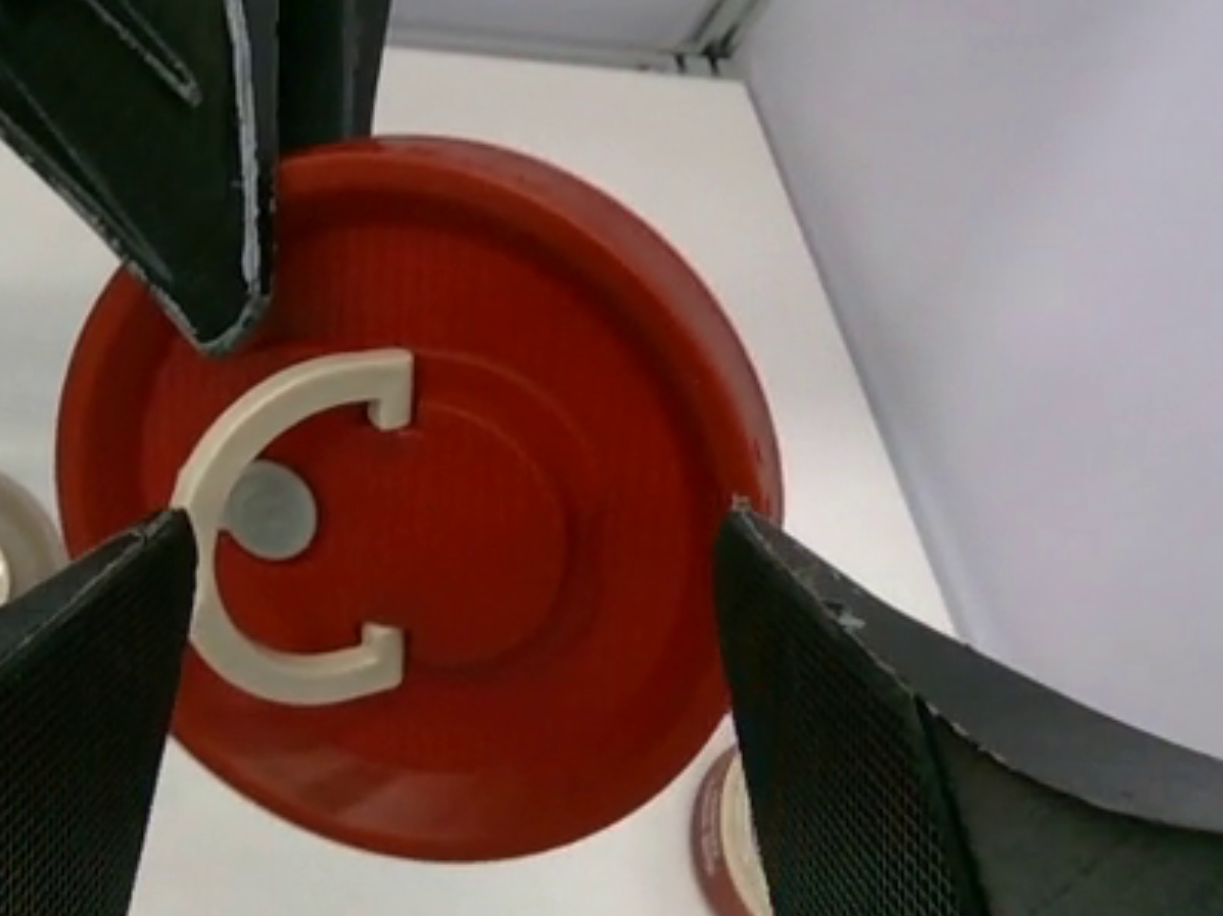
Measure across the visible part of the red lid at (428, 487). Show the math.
Physical size ≈ 10.4 cm
Edge pixels: (276, 221), (619, 820)
Size in pixels = √((619 − 276)² + (820 − 221)²) = 690 px
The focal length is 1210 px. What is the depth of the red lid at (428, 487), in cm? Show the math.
Distance = focal length × physical size / size in pixels = 1210 × 10.4 / 690 = 18.2 cm
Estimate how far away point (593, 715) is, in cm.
18.5
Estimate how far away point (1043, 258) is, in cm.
66.1
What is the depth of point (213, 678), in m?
0.200
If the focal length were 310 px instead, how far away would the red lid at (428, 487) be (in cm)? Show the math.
Distance = focal length × physical size / size in pixels = 310 × 10.4 / 690 = 4.7 cm
